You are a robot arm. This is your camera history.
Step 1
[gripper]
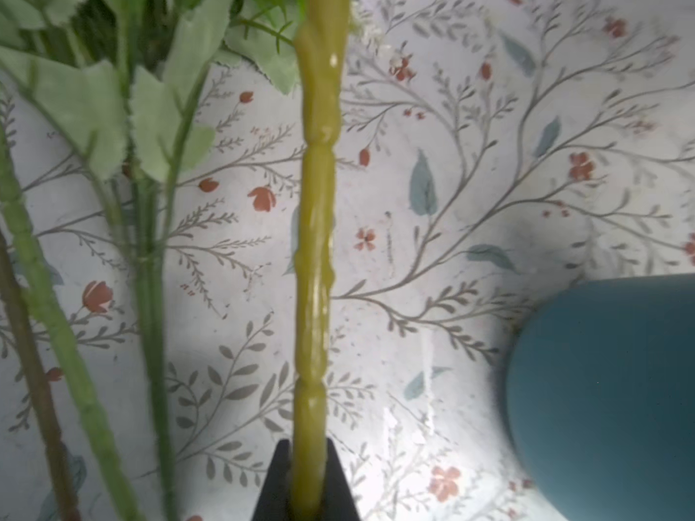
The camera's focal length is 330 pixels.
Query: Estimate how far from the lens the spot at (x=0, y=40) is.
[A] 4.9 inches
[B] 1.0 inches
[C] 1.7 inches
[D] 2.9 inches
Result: D
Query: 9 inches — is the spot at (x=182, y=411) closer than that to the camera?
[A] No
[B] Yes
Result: B
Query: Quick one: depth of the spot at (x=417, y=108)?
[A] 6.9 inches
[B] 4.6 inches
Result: A
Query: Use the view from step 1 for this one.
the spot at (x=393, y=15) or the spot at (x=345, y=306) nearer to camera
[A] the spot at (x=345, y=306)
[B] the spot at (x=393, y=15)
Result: A
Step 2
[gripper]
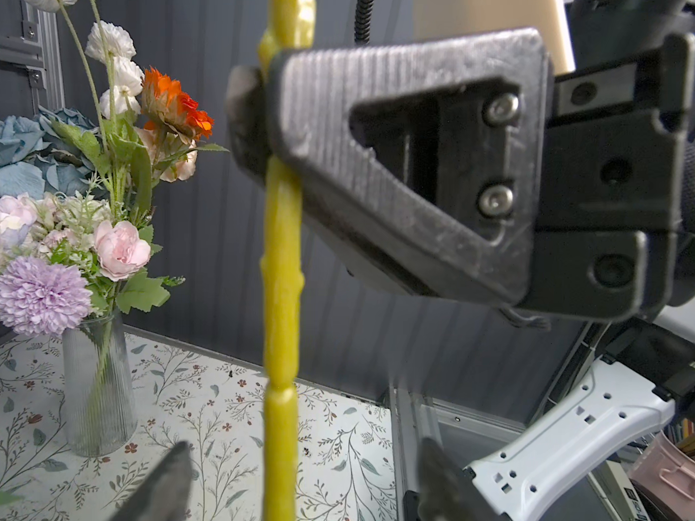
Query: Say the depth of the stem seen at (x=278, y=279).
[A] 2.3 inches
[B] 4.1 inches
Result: A
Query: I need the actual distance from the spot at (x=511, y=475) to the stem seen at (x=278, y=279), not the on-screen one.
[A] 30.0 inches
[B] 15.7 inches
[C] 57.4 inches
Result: B
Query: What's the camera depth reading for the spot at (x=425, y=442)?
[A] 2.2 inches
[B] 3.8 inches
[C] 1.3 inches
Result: B
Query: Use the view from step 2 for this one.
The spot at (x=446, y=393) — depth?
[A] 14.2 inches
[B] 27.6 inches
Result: B
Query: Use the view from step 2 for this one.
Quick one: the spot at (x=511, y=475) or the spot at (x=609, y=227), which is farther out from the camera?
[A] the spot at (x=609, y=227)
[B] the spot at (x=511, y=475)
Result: B
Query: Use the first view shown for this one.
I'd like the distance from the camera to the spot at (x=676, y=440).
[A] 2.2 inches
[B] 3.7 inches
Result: B
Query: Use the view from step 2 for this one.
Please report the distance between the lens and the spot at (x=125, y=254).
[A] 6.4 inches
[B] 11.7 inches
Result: B
